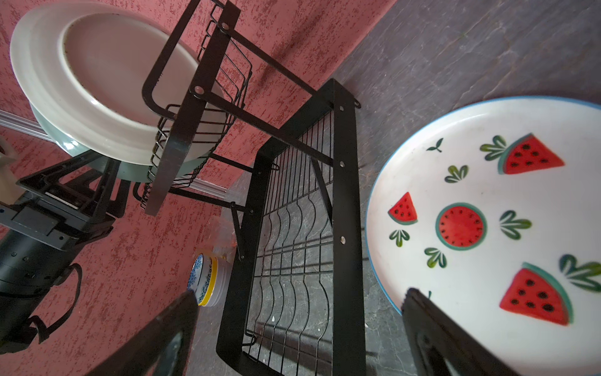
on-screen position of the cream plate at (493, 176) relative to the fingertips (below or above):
above
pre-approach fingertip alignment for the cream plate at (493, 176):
17.4 centimeters to the right, 0.9 centimeters up
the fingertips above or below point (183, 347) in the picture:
above
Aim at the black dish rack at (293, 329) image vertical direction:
down
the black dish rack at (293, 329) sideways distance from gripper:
0.3 centimeters to the left
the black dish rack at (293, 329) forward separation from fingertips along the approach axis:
14.0 centimeters
